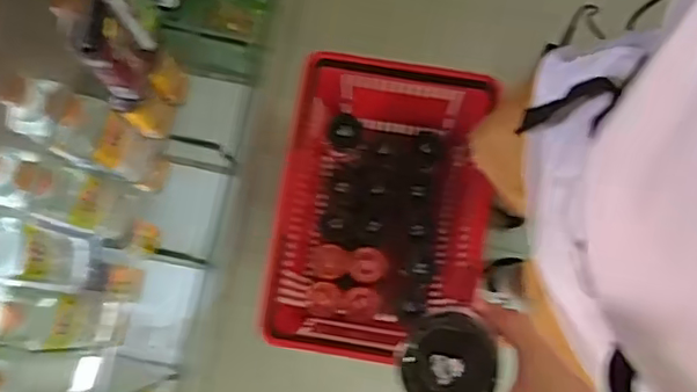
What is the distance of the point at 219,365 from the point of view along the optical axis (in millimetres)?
1473

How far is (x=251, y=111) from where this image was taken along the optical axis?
5.260 ft

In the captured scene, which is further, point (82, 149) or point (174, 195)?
point (174, 195)

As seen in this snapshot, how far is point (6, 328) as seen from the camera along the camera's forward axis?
66.7cm

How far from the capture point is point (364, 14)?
213.9 cm

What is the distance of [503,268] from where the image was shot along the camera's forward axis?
5.021 ft

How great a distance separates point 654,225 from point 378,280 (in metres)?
0.834

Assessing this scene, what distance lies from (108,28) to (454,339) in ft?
1.918

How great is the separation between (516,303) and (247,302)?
613 millimetres

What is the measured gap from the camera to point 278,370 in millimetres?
1533

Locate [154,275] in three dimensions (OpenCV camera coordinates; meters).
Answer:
(-0.406, 0.166, 1.396)

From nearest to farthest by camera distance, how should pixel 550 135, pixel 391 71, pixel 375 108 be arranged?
pixel 550 135 → pixel 391 71 → pixel 375 108

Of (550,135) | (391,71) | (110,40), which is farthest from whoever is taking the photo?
(391,71)

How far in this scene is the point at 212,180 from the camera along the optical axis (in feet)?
4.981

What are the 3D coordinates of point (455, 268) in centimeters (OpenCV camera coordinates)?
(19.7, 13.3, 122.5)

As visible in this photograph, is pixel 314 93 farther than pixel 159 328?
No

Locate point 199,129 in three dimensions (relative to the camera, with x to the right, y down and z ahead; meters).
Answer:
(-0.336, -0.150, 1.506)

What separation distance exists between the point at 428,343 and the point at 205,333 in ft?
3.696

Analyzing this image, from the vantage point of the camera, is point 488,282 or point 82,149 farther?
point 488,282

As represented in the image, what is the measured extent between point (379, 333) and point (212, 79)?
2.384ft

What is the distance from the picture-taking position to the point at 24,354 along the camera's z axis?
701 mm

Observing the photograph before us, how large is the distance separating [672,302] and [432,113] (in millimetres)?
874

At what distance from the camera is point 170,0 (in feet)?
3.059
